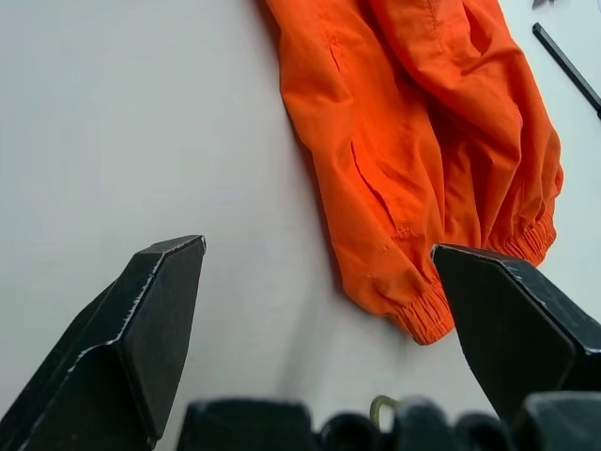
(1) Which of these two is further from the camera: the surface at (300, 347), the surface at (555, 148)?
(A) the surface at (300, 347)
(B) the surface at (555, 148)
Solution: (B) the surface at (555, 148)
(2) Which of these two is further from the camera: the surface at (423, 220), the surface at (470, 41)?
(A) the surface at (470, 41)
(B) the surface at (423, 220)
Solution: (A) the surface at (470, 41)
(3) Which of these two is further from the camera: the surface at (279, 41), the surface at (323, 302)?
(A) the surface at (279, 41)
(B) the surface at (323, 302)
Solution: (A) the surface at (279, 41)
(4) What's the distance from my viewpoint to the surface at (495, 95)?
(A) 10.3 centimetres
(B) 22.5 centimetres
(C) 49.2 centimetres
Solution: (B) 22.5 centimetres
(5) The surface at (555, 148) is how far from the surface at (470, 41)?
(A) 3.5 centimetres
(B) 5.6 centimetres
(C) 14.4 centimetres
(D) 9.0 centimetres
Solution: (D) 9.0 centimetres
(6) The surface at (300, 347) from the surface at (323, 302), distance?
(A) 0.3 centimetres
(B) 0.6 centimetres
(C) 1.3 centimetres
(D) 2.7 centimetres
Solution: (D) 2.7 centimetres
